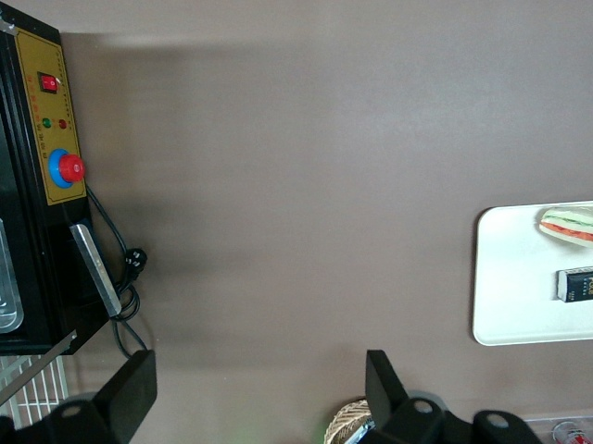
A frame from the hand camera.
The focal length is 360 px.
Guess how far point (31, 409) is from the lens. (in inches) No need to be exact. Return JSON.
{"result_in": 26}

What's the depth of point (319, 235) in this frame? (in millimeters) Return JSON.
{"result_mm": 600}

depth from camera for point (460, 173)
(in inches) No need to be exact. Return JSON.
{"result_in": 23}

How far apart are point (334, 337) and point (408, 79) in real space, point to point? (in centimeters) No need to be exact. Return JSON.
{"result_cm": 45}

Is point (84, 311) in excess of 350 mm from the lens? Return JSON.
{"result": true}

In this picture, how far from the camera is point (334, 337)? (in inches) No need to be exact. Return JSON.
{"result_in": 25}

